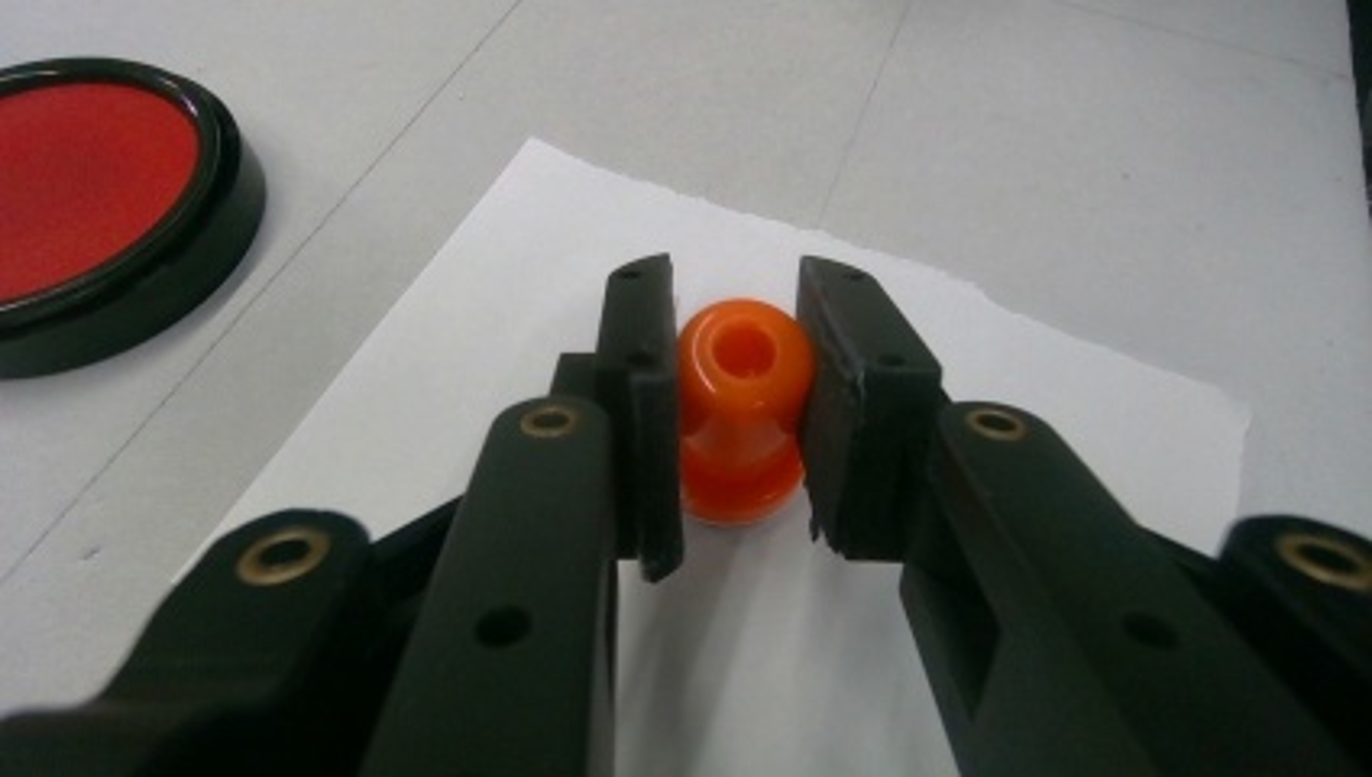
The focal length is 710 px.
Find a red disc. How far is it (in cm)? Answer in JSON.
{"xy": [98, 137], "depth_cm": 13.2}
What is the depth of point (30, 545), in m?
0.106
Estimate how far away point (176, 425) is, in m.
0.116
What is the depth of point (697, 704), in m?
0.098
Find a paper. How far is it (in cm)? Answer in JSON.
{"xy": [774, 687], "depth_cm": 9.9}
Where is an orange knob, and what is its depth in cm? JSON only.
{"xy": [745, 357], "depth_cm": 10.0}
